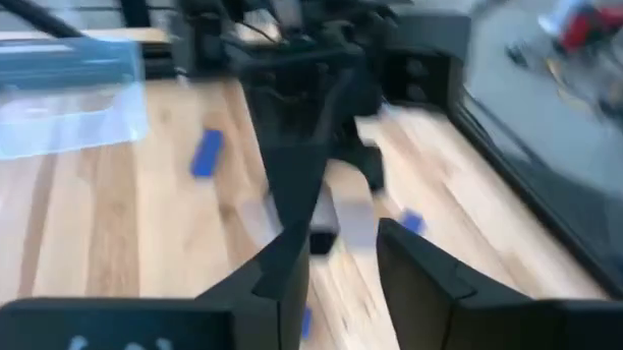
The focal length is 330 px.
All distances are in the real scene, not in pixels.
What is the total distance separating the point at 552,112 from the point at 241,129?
2.534 m

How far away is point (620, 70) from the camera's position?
2509mm

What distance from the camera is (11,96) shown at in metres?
0.460

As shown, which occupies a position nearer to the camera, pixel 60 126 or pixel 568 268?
pixel 568 268

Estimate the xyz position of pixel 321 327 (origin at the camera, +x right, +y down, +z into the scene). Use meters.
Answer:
(0.009, 0.146, 0.314)

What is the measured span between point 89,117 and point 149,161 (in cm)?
12.5

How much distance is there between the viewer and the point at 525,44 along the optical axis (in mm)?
2960

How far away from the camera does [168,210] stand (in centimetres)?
38.3

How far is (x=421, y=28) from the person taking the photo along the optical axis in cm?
18.6

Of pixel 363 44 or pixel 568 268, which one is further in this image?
pixel 568 268

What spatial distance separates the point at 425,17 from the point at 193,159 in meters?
0.331

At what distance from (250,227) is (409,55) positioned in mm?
267

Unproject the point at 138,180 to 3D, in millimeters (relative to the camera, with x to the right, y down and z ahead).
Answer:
(-213, 7, 406)

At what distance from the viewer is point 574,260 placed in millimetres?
400

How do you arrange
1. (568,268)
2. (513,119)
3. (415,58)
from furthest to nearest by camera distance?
(513,119)
(568,268)
(415,58)

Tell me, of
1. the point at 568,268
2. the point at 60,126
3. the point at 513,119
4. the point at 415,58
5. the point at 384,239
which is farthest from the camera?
the point at 513,119

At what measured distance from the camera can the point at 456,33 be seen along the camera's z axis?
0.180 metres

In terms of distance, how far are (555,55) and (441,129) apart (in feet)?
10.120

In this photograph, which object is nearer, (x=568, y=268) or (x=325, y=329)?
(x=325, y=329)

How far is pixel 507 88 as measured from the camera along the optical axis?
243.6cm

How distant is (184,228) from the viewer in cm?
37.0

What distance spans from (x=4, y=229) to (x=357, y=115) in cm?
38.8

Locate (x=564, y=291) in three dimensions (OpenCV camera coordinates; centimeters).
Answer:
(28.8, 13.3, 37.0)
